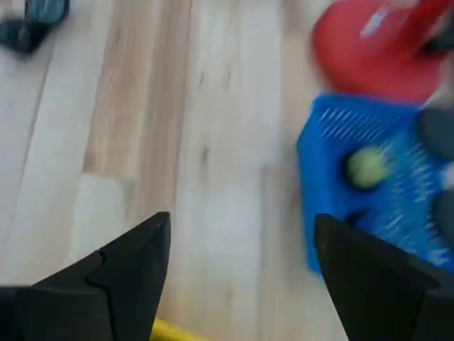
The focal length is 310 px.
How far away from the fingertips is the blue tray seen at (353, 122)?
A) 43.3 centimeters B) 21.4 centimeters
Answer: B
